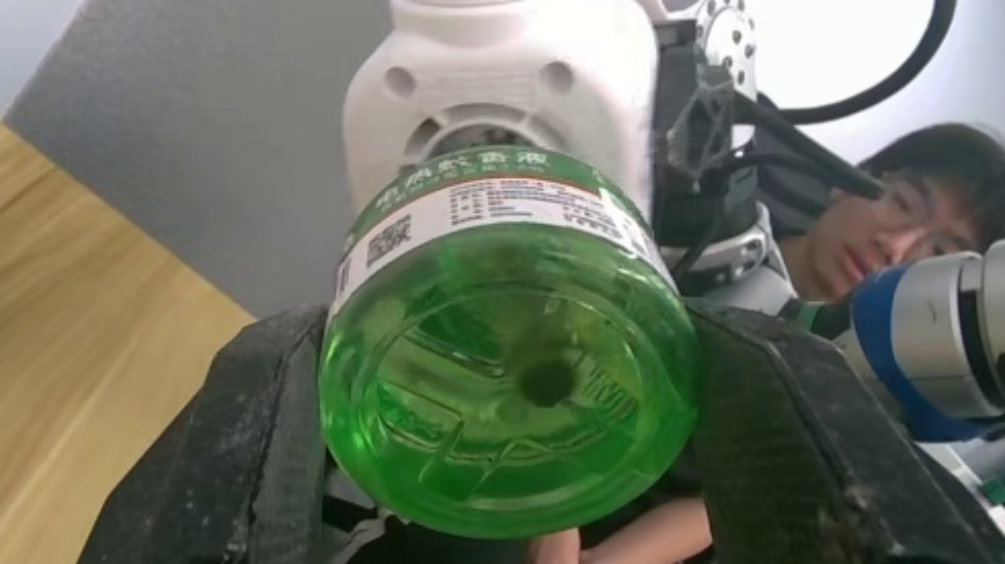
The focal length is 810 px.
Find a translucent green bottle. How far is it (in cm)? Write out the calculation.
Location: (509, 370)
Edge pixels: (509, 148), (509, 536)
Apparent size = 536 - 148 = 388 px
True size ≈ 4.9 cm
Depth = focal length × true size / apparent size = 810 × 4.9 / 388 = 10.2 cm
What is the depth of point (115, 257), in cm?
50.0
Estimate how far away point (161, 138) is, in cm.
73.6
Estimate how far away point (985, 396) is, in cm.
27.4
